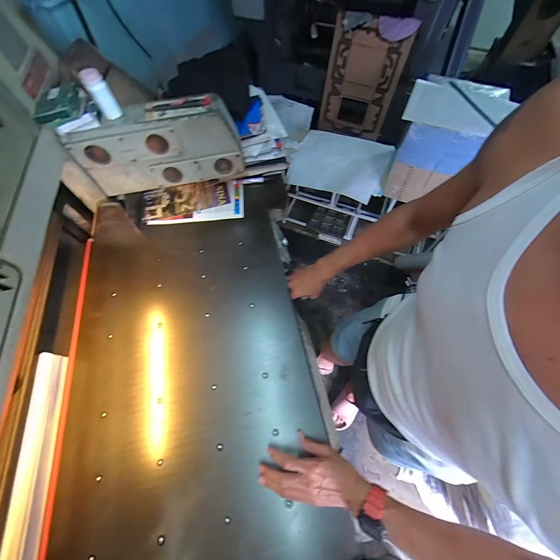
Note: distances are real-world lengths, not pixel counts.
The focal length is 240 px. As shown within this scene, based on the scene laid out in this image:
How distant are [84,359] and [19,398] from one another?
13.9cm

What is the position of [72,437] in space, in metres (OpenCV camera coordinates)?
(-0.442, 0.336, 0.520)

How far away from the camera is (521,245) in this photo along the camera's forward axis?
191mm

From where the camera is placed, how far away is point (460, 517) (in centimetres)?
98.7

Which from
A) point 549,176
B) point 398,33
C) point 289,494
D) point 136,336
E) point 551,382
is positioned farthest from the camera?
point 398,33

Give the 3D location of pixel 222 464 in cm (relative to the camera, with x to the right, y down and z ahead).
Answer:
(-11.6, 37.1, 49.1)

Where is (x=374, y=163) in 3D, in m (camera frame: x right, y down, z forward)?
(0.511, -0.627, 1.319)

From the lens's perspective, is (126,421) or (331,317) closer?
(126,421)

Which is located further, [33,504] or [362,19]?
[362,19]

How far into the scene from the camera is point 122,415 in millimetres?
533

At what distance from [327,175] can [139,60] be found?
3.893 feet

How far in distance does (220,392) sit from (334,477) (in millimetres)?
275

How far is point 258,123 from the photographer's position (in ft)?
2.445

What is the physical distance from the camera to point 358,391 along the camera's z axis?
0.528 metres

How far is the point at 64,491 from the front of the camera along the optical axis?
0.476 meters

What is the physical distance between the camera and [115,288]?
2.193 ft

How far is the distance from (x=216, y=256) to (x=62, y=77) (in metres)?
0.566

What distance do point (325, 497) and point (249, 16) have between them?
2185mm

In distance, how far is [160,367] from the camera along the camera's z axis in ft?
1.895

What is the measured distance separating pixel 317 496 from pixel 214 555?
21.4 centimetres

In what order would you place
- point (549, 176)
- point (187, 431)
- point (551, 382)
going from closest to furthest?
point (551, 382), point (549, 176), point (187, 431)

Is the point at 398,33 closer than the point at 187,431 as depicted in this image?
No

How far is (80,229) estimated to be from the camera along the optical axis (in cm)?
75.9
